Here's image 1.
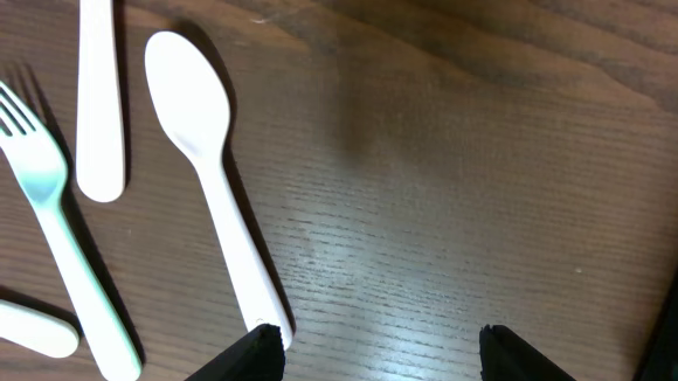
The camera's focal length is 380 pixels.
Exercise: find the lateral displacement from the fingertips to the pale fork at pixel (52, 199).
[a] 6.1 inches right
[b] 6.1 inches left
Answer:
b
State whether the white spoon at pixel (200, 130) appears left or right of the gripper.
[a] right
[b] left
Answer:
b
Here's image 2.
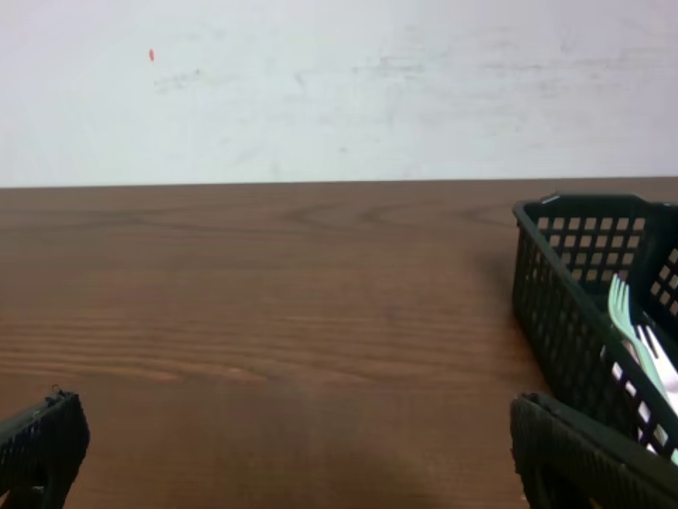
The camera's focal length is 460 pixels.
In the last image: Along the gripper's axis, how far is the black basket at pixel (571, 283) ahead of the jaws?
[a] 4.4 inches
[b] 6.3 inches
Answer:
b
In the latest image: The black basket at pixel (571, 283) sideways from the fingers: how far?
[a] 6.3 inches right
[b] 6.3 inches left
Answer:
a
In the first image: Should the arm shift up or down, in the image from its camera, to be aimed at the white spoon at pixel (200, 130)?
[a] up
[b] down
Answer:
a
